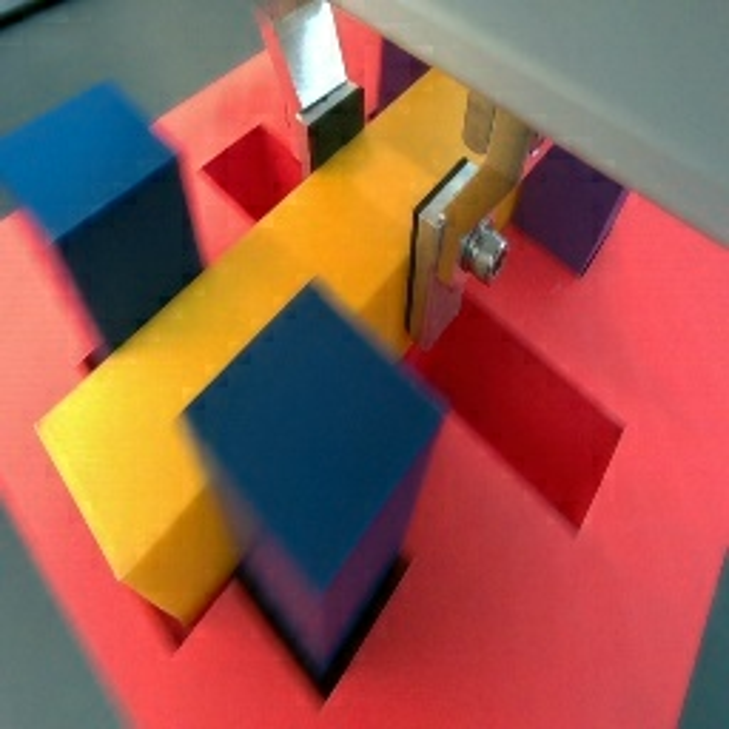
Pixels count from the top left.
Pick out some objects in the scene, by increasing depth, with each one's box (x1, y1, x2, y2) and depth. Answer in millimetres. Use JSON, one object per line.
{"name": "blue block", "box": [185, 285, 441, 672], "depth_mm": 66}
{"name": "blue block", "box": [0, 83, 202, 350], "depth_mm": 87}
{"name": "red board with slots", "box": [0, 57, 729, 729], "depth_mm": 117}
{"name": "purple block", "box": [513, 145, 626, 273], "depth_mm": 150}
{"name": "purple block", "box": [379, 40, 430, 111], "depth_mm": 173}

